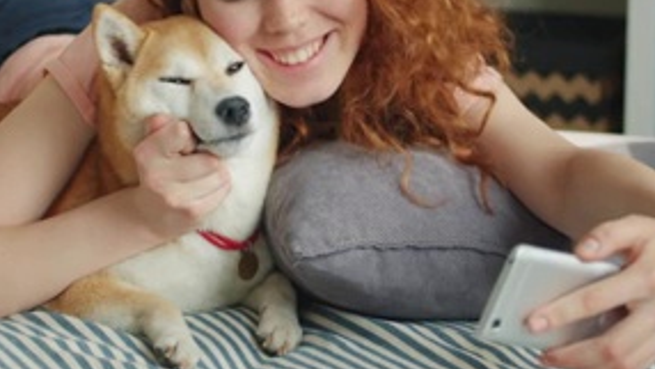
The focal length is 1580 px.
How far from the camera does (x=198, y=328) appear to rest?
124 cm

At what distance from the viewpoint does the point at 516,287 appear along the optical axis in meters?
1.00

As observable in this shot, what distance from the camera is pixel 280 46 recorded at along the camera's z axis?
4.01ft

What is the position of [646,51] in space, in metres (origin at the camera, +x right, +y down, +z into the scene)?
(0.55, -0.23, 2.76)

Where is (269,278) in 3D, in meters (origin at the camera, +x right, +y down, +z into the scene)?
(-0.05, 0.08, 1.31)

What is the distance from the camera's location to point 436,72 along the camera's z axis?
4.28 ft

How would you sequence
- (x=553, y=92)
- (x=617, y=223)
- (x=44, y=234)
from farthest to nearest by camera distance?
(x=553, y=92) → (x=44, y=234) → (x=617, y=223)

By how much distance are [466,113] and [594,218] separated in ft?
0.56

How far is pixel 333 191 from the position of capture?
1.23m

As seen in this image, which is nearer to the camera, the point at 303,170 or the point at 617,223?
the point at 617,223

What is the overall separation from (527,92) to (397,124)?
5.21 feet

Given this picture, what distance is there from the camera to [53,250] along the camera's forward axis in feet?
4.01

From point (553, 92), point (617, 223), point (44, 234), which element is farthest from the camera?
point (553, 92)

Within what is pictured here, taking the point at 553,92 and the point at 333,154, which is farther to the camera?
the point at 553,92

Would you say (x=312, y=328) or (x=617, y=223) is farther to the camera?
(x=312, y=328)

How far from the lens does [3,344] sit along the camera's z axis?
1170 mm

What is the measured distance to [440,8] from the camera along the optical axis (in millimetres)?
1327

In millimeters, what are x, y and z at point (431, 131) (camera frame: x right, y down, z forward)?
(87, -44, 1335)

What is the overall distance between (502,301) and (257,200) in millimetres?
305

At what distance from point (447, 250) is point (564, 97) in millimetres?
1680

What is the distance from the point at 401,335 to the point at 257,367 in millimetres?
114

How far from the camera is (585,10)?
3.22 meters

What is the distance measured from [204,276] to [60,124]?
0.18m
